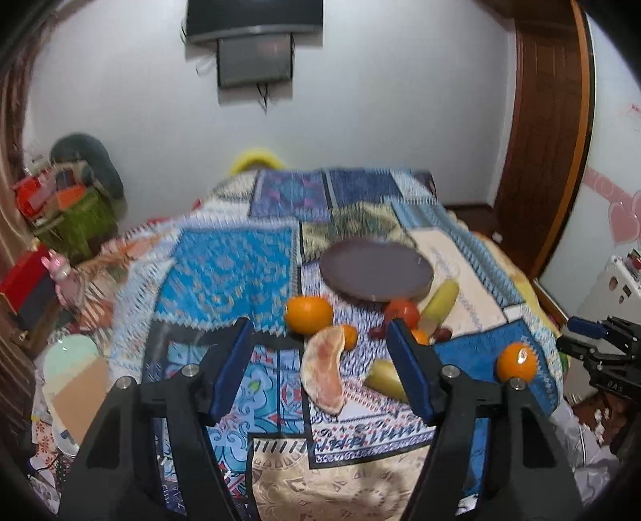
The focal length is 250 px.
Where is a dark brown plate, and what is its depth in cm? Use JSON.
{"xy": [375, 270], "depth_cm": 41.7}
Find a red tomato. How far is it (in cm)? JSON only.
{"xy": [401, 308], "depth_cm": 29.7}
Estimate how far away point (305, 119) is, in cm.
123.5
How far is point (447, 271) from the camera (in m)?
0.415
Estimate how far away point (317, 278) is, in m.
0.394
